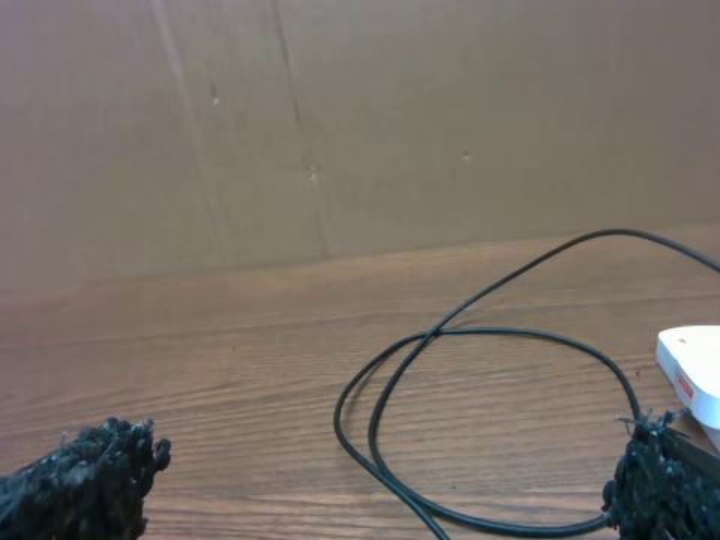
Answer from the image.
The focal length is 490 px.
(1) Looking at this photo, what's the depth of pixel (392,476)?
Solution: 31.6 cm.
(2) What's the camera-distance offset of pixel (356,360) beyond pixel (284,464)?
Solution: That's about 9.5 cm.
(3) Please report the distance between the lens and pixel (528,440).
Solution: It's about 32.0 cm away.
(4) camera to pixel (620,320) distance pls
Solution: About 41.7 cm.
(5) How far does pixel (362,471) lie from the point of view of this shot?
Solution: Depth: 32.6 cm.
